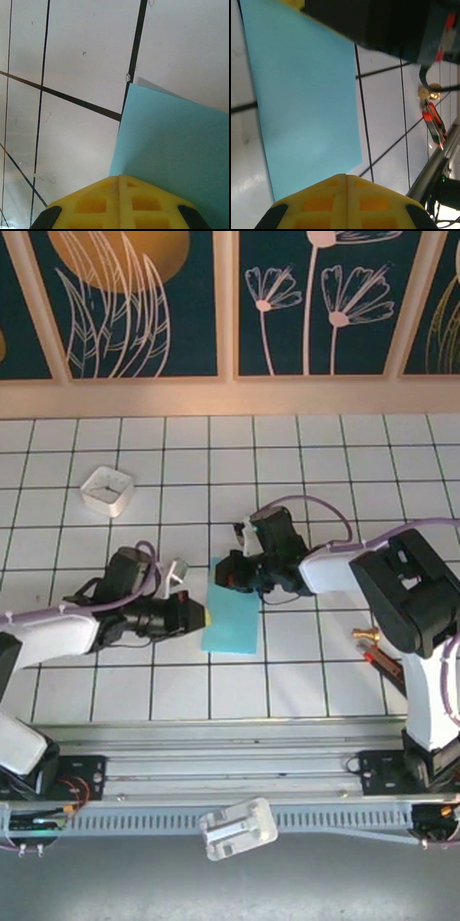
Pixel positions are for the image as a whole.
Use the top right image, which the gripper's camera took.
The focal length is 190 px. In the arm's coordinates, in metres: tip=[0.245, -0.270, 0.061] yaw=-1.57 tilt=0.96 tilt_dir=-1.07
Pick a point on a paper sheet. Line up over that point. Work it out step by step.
Paper sheet: pixel (304, 105)
Going straight down, the gripper lands at: (283, 163)
Gap right in the image ≈ 0.018 m
Gap up in the image ≈ 0.039 m
Image right, in the arm's axes = (cos(yaw), sin(yaw)) = (cos(-1.57), sin(-1.57)) = (0.001, -1.000)
Image up, in the arm's axes = (-sin(yaw), cos(yaw)) = (1.000, 0.001)
Move = gap right * image right + gap up * image up = 0.018 * (0.001, -1.000) + 0.039 * (1.000, 0.001) = (0.039, -0.018) m
Target = tip + move = (0.245, -0.270) + (0.039, -0.018) = (0.284, -0.288) m
Length of the move = sqrt(0.039^2 + (-0.018)^2) = 0.043 m
Lined up before the move (within 0.02 m)? 0.043 >= 0.02, so no
